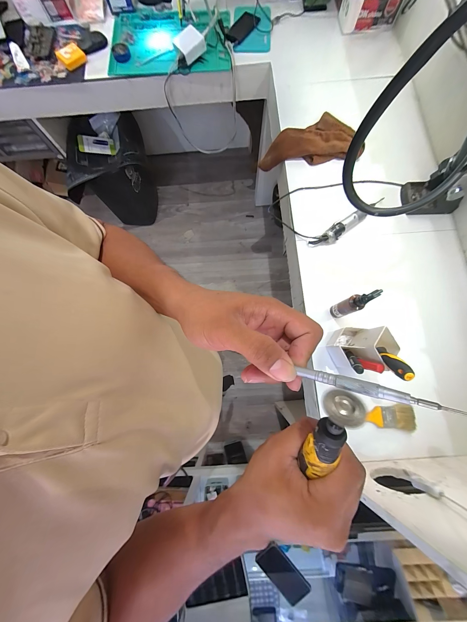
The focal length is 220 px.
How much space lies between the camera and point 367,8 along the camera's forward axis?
723 millimetres

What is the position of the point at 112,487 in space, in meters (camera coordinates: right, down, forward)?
(-0.091, 0.133, 0.167)

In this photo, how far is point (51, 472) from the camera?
5.38 inches

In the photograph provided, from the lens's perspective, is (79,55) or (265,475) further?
(79,55)

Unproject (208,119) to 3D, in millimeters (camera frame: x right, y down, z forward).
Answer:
(-107, -830, 962)

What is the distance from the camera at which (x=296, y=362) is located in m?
0.175

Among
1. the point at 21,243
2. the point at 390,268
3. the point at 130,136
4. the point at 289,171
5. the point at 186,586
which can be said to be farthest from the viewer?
the point at 130,136

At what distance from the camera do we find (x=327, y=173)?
733 millimetres

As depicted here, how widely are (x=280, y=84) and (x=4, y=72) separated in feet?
3.113

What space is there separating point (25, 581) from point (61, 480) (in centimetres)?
5.2

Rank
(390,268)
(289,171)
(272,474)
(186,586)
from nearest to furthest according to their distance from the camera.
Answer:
(272,474) < (186,586) < (390,268) < (289,171)

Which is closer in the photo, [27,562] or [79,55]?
[27,562]

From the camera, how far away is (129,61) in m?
0.781

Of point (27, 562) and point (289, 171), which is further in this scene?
point (289, 171)

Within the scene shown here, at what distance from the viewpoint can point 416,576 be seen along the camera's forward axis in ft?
1.884

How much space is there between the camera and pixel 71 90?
0.789 metres

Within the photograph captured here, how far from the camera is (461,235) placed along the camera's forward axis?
62.2 cm

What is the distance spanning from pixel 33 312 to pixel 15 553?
0.454 ft

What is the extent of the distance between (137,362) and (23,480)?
9.9 centimetres

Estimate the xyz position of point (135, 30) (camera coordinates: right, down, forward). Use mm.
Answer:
(-357, -1020, 811)

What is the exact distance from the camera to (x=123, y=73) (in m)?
0.787

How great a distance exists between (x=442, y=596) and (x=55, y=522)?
3.058 ft

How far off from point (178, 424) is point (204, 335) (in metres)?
0.162
